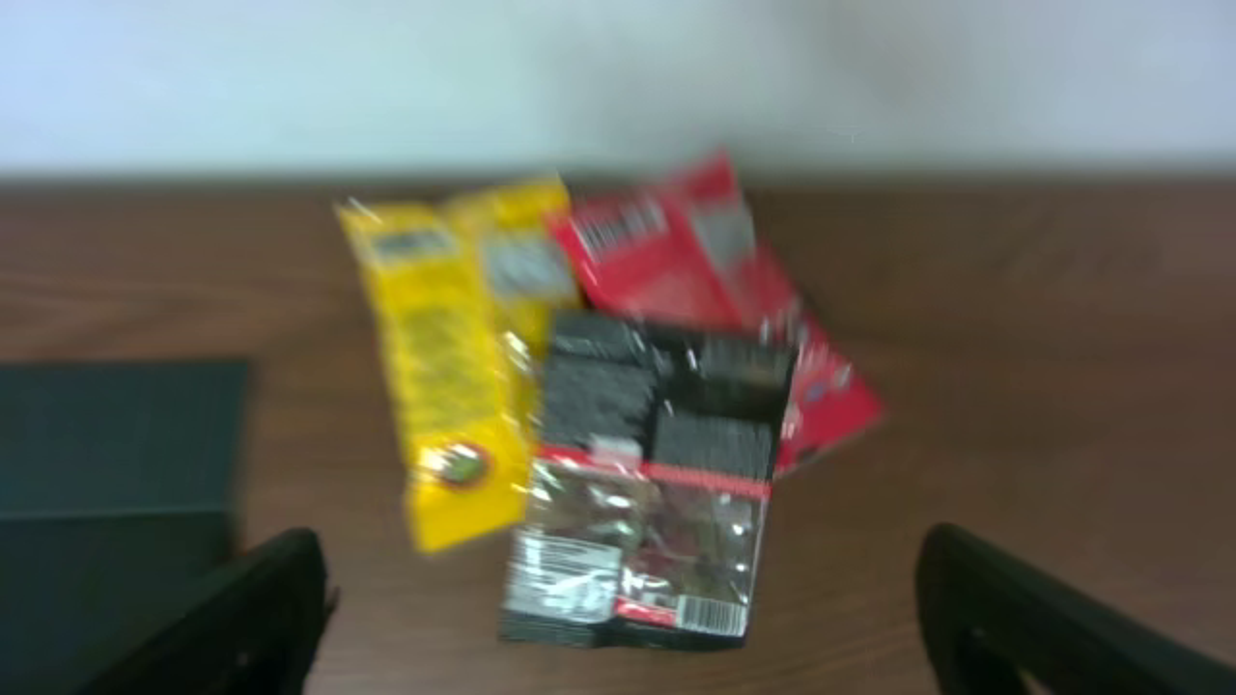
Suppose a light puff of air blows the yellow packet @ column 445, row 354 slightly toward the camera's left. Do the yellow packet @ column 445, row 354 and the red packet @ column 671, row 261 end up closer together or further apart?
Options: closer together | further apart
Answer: further apart
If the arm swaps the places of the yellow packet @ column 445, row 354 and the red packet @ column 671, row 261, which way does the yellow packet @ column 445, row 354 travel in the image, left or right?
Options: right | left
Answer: right
